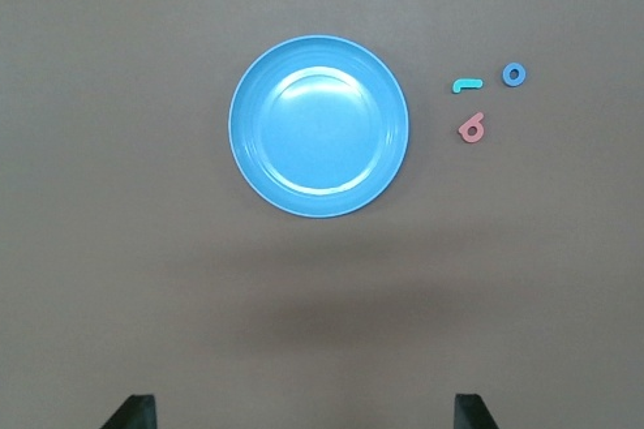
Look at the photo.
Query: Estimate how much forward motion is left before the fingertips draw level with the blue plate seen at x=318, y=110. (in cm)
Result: 41.8 centimetres
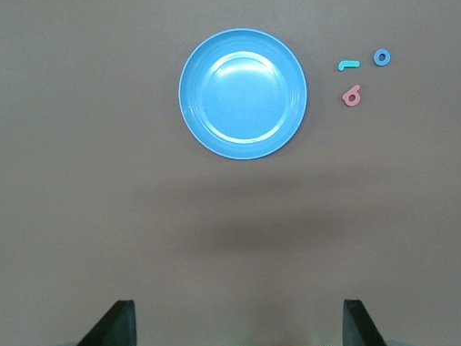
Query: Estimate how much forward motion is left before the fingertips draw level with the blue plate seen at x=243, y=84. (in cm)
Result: 40.9 centimetres
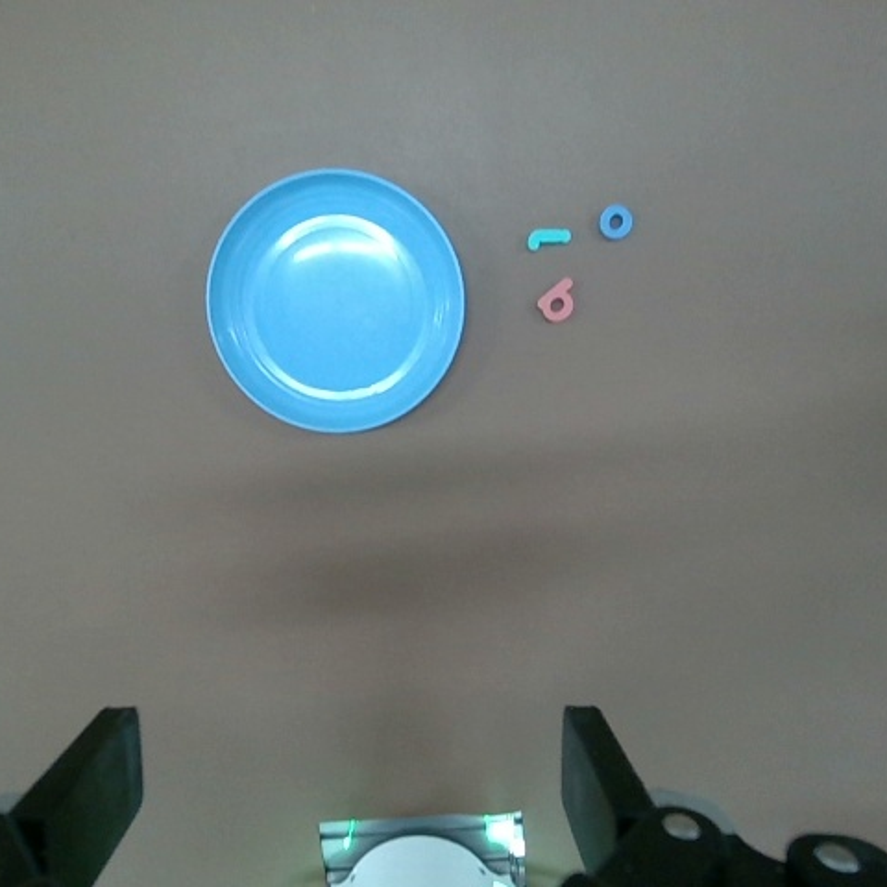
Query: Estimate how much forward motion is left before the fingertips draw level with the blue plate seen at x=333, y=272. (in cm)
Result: 41.2 centimetres
